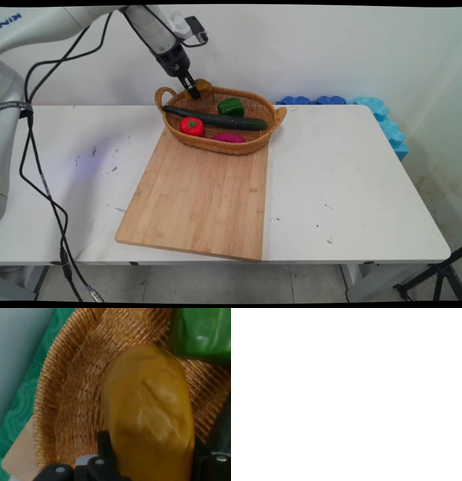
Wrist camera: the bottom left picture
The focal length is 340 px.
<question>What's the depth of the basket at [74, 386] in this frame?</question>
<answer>about 12 in</answer>
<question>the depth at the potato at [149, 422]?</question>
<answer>about 6 in</answer>
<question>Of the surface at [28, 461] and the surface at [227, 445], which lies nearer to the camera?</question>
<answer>the surface at [227, 445]</answer>
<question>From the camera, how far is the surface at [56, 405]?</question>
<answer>about 12 in</answer>
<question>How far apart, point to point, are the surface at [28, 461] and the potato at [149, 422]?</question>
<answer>about 7 in</answer>
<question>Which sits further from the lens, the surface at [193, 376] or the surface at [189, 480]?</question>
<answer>the surface at [193, 376]</answer>
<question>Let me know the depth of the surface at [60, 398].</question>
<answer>about 12 in</answer>
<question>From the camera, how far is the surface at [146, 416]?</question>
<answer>about 6 in</answer>
